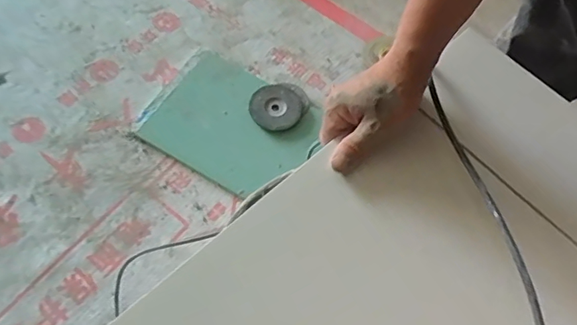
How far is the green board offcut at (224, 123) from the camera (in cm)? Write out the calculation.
Opposite edges: (167, 87), (301, 164)
Physical size ~ 29.1 cm
Apparent size = sqrt((301 - 167)**2 + (164 - 87)**2) = 155 px
Focal length ~ 480 px
Distance from the camera = focal length * physical size / apparent size = 480 * 29.1 / 155 = 90.1 cm
